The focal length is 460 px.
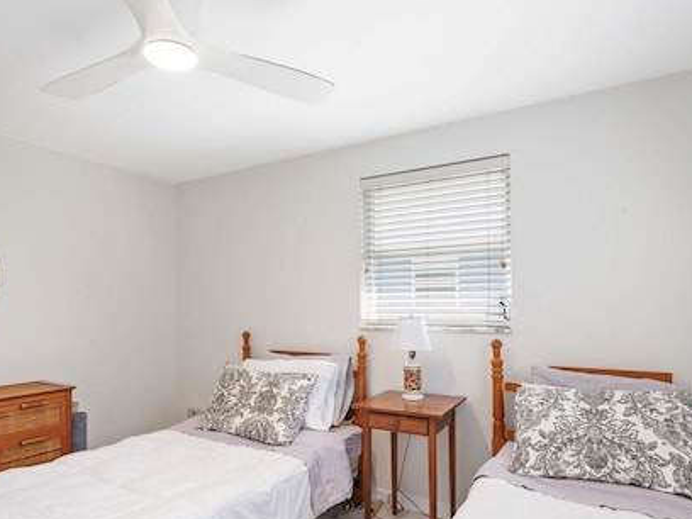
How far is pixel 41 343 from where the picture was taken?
122 inches

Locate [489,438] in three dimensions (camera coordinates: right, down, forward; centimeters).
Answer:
(83, 105, 262)

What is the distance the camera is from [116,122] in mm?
2825

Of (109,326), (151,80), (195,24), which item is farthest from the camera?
(109,326)

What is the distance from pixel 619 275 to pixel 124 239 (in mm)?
3504

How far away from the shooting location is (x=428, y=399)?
265cm

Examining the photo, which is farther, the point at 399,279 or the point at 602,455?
the point at 399,279

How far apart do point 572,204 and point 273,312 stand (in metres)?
2.15

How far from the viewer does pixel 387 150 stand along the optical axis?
3.13 meters

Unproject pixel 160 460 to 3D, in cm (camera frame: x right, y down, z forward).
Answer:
(-92, 99, 215)

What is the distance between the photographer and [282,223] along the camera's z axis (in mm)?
3527

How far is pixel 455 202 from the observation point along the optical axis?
9.50 feet

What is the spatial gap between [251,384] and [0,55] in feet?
6.76

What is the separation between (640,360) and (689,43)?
1.45 m

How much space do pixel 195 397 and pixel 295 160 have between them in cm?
222

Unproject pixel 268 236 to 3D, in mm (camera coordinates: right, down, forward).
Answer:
(-610, -168, 3584)

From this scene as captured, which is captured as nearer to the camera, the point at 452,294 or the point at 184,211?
the point at 452,294

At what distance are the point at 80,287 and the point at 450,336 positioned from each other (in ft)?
8.94

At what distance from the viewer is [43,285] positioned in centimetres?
316

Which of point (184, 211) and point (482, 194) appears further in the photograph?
point (184, 211)

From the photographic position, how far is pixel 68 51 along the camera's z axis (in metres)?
2.05

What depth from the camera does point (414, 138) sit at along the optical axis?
3.03 m

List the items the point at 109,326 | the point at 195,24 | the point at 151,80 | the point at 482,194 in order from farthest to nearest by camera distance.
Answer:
the point at 109,326 > the point at 482,194 > the point at 151,80 > the point at 195,24
